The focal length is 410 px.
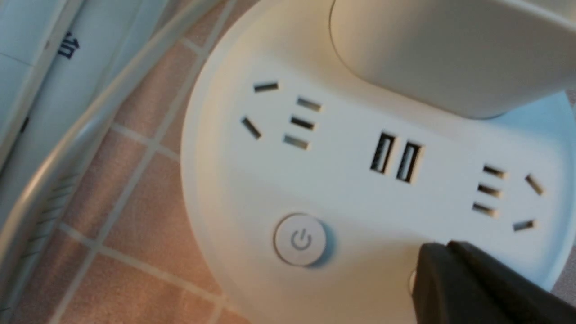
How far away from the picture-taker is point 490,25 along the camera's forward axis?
82 mm

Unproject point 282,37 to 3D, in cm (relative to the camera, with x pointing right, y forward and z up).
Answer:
(-0.4, 12.2, 4.0)

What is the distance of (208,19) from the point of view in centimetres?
14.7

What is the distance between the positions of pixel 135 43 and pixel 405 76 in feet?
0.302

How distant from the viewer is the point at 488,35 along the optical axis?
0.085m

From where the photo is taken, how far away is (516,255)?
12.4 cm

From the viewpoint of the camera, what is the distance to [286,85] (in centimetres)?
12.1

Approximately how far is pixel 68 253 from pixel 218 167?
0.063 metres

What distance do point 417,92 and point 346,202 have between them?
1.50 inches

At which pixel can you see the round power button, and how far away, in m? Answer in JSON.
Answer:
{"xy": [301, 239], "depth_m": 0.115}

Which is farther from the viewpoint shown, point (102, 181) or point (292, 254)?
point (102, 181)

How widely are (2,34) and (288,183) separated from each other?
0.306ft

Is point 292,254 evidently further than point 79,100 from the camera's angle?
No

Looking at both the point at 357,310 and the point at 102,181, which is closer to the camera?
the point at 357,310

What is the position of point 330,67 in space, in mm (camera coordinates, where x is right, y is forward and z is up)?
(10, 123, 31)

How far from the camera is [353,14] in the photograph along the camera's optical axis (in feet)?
0.346

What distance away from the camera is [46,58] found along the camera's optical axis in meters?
0.130

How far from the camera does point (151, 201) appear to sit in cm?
14.1
